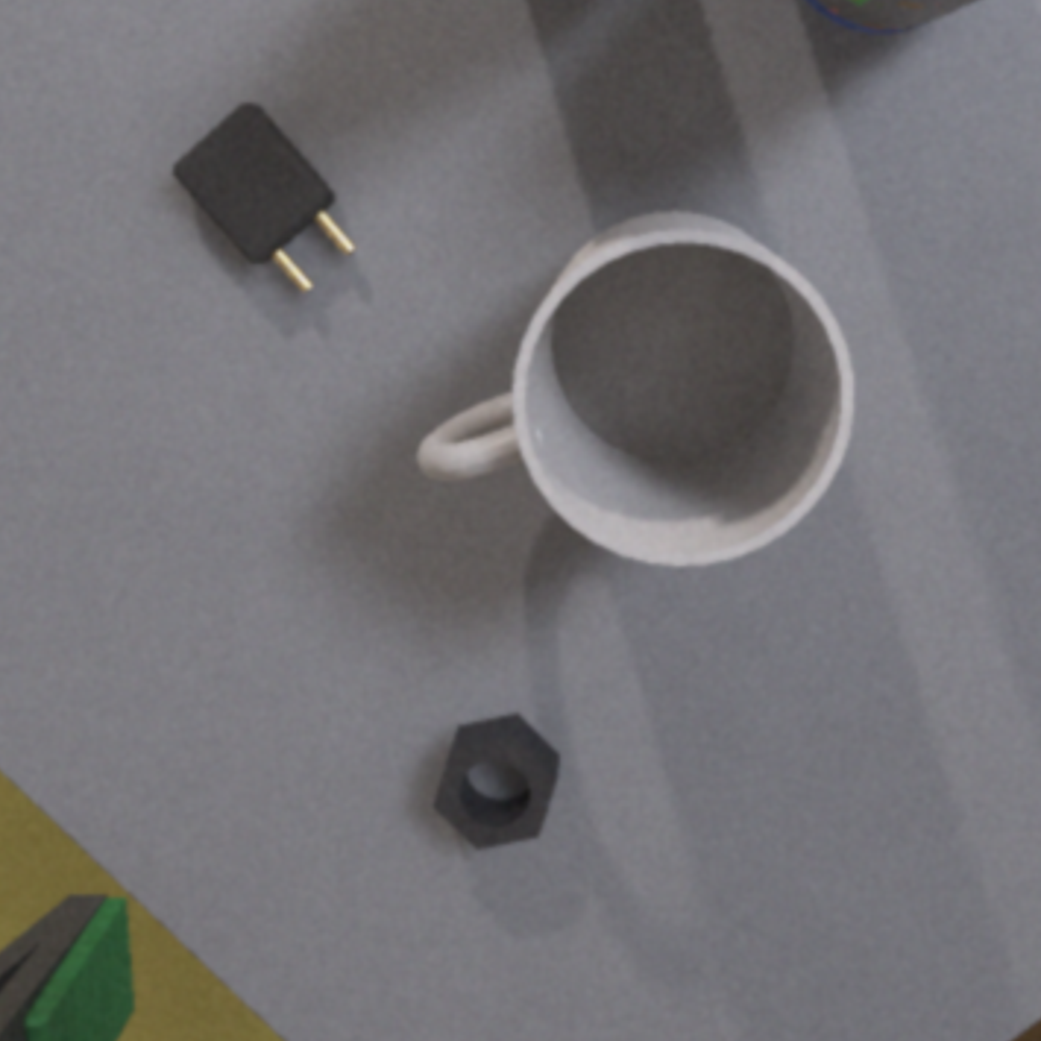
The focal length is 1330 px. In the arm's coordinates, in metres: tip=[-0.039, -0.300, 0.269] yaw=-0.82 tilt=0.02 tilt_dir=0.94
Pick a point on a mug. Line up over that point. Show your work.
Mug: pixel (670, 394)
Going straight down, the gripper lands at: (634, 360)
Offset right in the image ≈ 0.012 m
Offset up in the image ≈ -0.012 m
Image right, in the arm's axes = (cos(yaw), sin(yaw)) = (cos(-0.82), sin(-0.82)) = (0.682, -0.731)
Image up, in the arm's axes = (-sin(yaw), cos(yaw)) = (0.731, 0.682)
Move = offset right × image right + offset up × image up = 0.012 × (0.682, -0.731) + (-0.012) × (0.731, 0.682) = (-0.001, -0.017) m
Goal = tip + move = (-0.039, -0.300) + (-0.001, -0.017) = (-0.040, -0.317) m
Distance to move = √((-0.001)² + (-0.017)²) = 0.017 m
Lined up to begin with (within 0.02 m)? 0.017 < 0.02, so yes
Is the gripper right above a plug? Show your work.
Plug: pixel (259, 189)
Going straight down, the gripper lands at: (634, 360)
Offset right in the image ≈ -0.120 m
Offset up in the image ≈ 0.055 m
Image right, in the arm's axes = (cos(yaw), sin(yaw)) = (cos(-0.82), sin(-0.82)) = (0.682, -0.731)
Image up, in the arm's axes = (-sin(yaw), cos(yaw)) = (0.731, 0.682)
Move = offset right × image right + offset up × image up = -0.120 × (0.682, -0.731) + 0.055 × (0.731, 0.682) = (-0.042, 0.125) m
Goal = tip + move = (-0.039, -0.300) + (-0.042, 0.125) = (-0.081, -0.175) m
Distance to move = √((-0.042)² + 0.125²) = 0.132 m
Lined up (within 0.02 m)? 0.132 ≥ 0.02, so no
